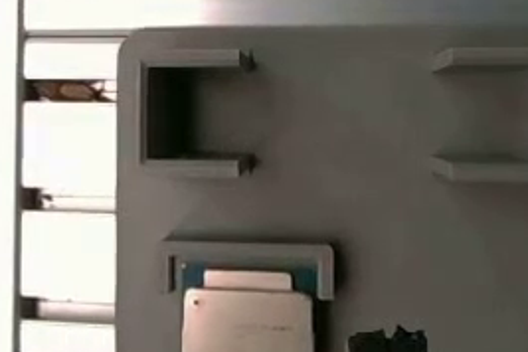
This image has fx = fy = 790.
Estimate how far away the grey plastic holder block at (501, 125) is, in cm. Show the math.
Physical size ≈ 3.9 cm
Opposite edges: (501, 48), (501, 182)
Size in pixels = 182 − 48 = 134 px
Distance from the camera = focal length × physical size ÷ size in pixels = 790 × 3.9 ÷ 134 = 23.0 cm
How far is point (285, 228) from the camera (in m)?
0.27
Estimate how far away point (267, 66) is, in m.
0.27
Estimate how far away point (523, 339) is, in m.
0.25
